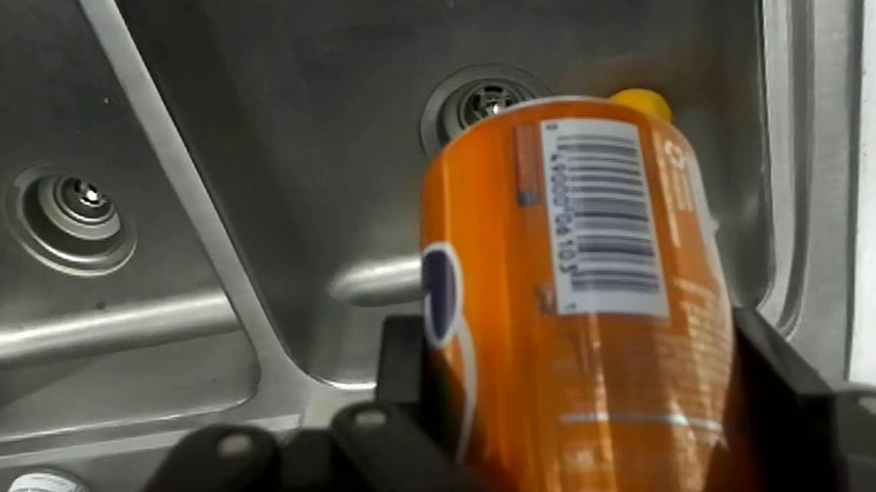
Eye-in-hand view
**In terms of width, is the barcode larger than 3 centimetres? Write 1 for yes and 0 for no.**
0

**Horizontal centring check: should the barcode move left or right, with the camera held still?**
Left.

